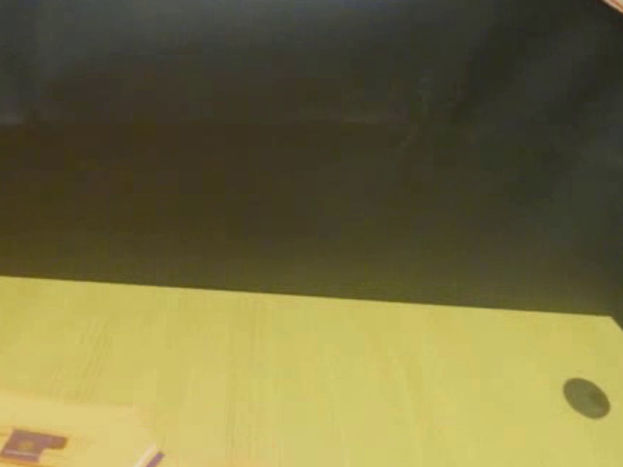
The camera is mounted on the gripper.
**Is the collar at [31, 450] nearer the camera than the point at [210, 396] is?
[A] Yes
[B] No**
A

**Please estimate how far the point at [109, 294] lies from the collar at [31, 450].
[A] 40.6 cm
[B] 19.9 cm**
B

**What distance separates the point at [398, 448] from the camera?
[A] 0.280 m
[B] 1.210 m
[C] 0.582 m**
A

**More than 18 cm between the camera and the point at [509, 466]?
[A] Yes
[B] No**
A

